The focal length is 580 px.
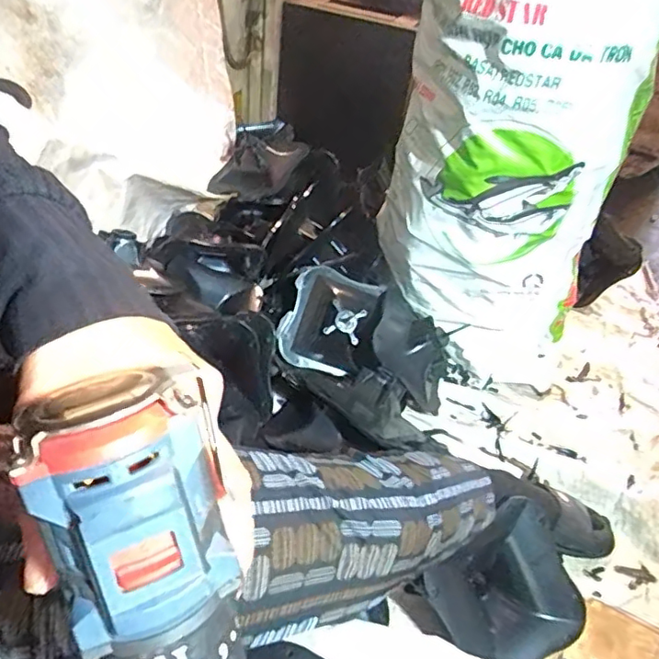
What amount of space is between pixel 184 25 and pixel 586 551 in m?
1.205

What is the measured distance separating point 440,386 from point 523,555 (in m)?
0.379

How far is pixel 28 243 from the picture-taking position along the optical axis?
0.253 meters

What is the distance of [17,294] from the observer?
245 millimetres

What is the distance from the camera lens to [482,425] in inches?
40.21

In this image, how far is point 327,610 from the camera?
457 millimetres

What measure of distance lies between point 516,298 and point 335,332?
33.0 centimetres

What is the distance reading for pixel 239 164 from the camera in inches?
48.57

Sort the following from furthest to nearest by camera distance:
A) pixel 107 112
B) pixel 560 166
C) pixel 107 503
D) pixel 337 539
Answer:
pixel 107 112
pixel 560 166
pixel 337 539
pixel 107 503

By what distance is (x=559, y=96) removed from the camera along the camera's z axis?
777 mm

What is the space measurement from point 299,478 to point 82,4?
1.175 meters

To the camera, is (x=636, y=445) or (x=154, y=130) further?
(x=154, y=130)

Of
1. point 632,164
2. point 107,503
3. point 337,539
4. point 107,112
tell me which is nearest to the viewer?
point 107,503

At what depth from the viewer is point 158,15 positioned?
1.171 m

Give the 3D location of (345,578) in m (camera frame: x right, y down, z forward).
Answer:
(0.012, 0.191, 0.448)

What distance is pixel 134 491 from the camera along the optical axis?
176mm

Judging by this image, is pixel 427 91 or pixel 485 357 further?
pixel 485 357

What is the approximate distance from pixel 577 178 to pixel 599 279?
52.0 centimetres

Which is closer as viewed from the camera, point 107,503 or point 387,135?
point 107,503

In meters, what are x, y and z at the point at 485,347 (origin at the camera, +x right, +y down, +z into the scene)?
(0.294, 0.034, 1.091)

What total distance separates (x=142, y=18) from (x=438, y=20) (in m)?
0.667

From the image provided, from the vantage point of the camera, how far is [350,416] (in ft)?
2.752

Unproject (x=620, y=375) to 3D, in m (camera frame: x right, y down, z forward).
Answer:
(0.586, 0.092, 1.169)
